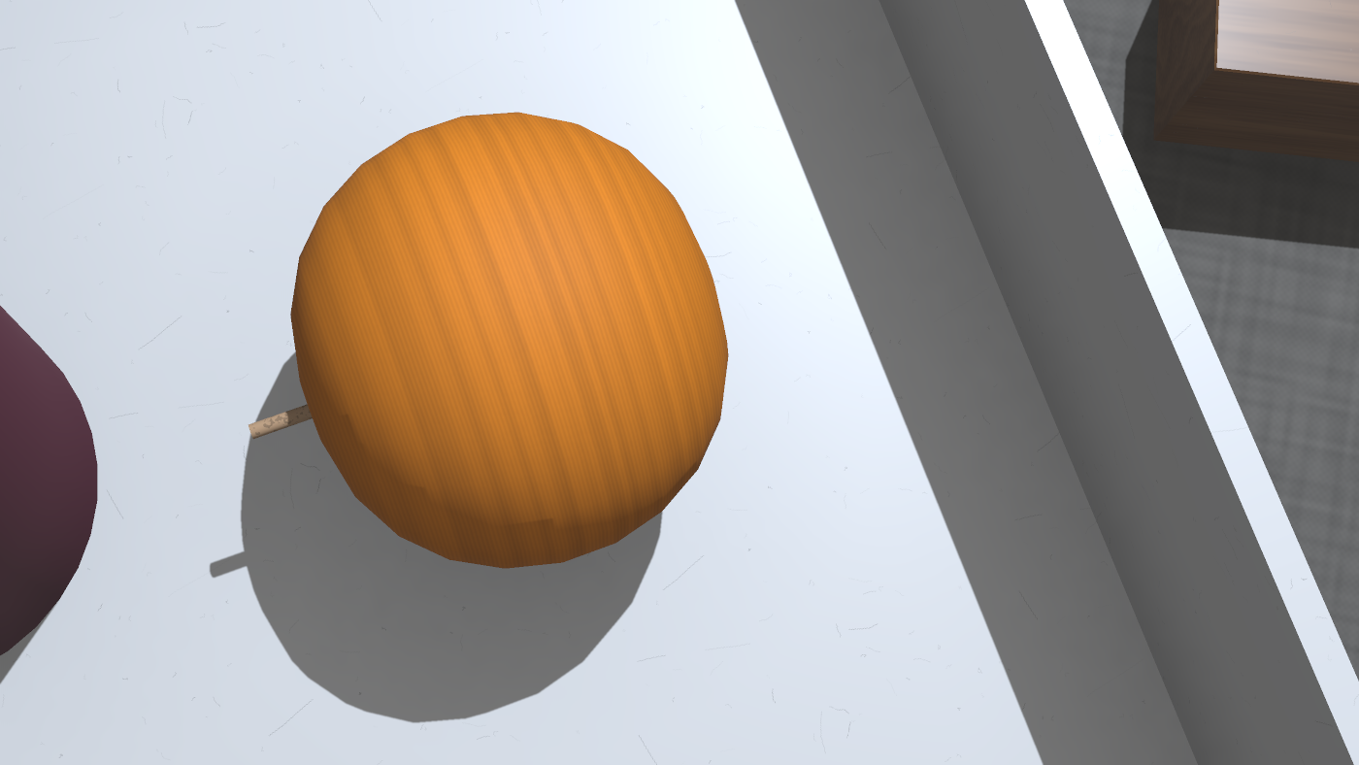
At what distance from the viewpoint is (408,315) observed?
1.057 feet

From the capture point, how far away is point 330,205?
0.344 metres

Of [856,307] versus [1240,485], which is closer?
[1240,485]

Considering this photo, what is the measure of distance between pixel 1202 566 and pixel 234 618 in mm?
167

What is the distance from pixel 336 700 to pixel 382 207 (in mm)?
97

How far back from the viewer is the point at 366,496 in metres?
0.343

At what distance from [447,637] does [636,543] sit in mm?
38

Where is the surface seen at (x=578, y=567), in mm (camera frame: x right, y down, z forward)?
(-18, 33, 388)

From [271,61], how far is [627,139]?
0.224 ft

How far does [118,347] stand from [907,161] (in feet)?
0.492

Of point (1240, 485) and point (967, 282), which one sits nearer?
point (1240, 485)

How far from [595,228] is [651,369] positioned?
0.076ft

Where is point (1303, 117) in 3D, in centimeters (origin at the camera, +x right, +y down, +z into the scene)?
(11.5, -4.9, 39.7)

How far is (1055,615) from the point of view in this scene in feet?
1.285

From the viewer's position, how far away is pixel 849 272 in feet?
1.322

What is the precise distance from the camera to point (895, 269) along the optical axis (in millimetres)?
404

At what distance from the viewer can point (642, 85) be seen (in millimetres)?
408

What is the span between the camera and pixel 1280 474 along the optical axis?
403 mm

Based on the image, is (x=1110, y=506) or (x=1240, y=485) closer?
(x=1240, y=485)

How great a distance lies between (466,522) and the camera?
1.095ft

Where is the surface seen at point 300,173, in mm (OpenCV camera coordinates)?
(-70, -39, 400)
